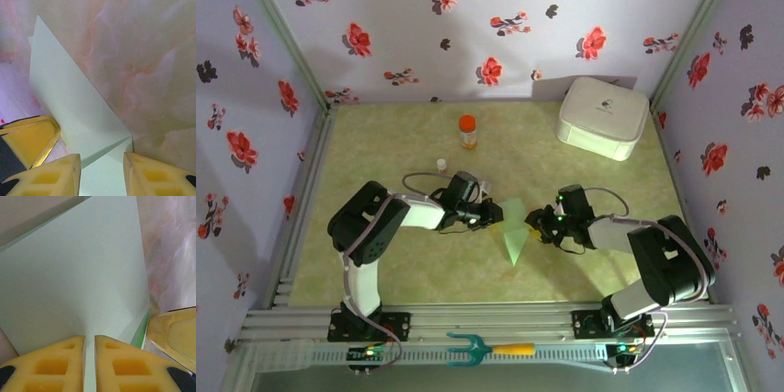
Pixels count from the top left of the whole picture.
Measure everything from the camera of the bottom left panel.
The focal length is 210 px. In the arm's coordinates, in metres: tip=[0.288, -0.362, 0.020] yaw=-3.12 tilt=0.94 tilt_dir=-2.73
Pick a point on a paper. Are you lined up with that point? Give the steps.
Paper: pixel (77, 278)
Going straight down, the gripper lands at: (79, 328)
Error right in the image ≈ -0.002 m
Error up in the image ≈ 0.025 m
Image right, in the arm's axes = (cos(yaw), sin(yaw)) = (cos(-3.12), sin(-3.12)) = (-1.000, -0.022)
Image up, in the arm's axes = (-sin(yaw), cos(yaw)) = (0.022, -1.000)
Move = error right × image right + error up × image up = -0.002 × (-1.000, -0.022) + 0.025 × (0.022, -1.000) = (0.003, -0.025) m
Target = tip + move = (0.288, -0.362) + (0.003, -0.025) = (0.291, -0.387) m
Length of the move = √(0.003² + (-0.025)²) = 0.025 m
Lined up (within 0.02 m)? 0.025 ≥ 0.02, so no
